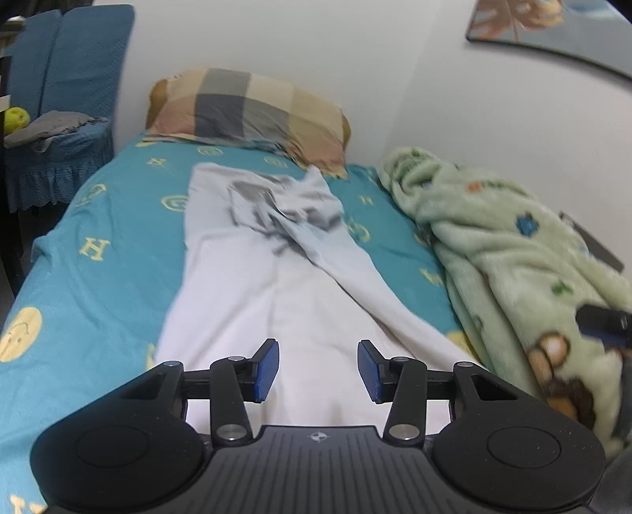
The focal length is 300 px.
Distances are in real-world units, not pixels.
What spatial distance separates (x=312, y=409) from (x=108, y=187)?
0.51 metres

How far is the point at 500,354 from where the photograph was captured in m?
0.34

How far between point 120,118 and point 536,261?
143.1 cm

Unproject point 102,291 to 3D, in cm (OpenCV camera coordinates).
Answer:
(-23.1, 1.7, 25.0)

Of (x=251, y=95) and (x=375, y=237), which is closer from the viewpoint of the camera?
(x=375, y=237)

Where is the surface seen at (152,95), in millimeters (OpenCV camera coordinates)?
(-625, -667, 810)

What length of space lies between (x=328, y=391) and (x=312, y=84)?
1237 mm

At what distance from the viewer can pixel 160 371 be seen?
3.37 inches

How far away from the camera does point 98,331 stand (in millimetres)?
211

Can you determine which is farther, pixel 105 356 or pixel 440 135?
pixel 440 135

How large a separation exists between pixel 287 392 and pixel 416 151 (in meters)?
0.91

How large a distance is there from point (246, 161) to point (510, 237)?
0.67 metres

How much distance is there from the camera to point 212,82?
0.81 meters

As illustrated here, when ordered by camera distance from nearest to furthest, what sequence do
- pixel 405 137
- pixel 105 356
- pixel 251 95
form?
pixel 105 356 < pixel 251 95 < pixel 405 137

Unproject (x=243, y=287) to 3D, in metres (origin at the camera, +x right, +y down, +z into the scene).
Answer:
(-0.079, 0.012, 0.297)

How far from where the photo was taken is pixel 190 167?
1.964 feet

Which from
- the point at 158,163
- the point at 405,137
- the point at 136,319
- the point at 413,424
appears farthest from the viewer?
the point at 405,137

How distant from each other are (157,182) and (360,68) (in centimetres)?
107.4

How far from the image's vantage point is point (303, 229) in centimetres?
43.5

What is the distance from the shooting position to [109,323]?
0.22 m

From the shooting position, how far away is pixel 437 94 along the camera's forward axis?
1029 mm

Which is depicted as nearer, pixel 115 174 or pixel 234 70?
pixel 115 174

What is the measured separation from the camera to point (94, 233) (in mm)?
315
